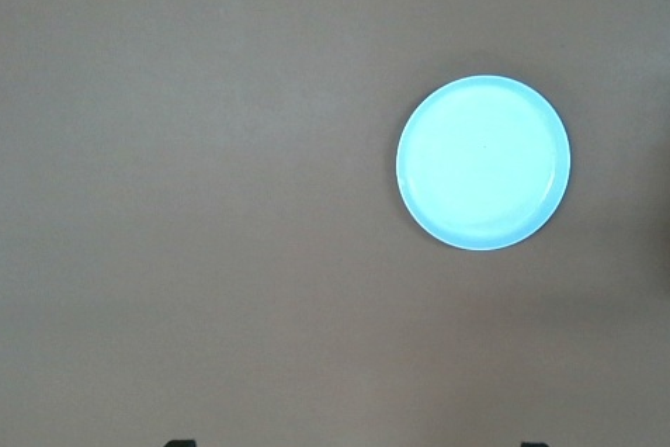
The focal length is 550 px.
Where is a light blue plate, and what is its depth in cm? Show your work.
Position in the image: (482, 152)
Edges: (396, 163), (569, 163)
Size in the image = 569 - 396 = 173 px
Actual size: about 18.5 cm
Depth = focal length * actual size / size in the image = 550 * 18.5 / 173 = 58.8 cm
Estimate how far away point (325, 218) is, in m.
0.624
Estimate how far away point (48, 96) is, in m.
0.615
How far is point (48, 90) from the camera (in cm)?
61.3
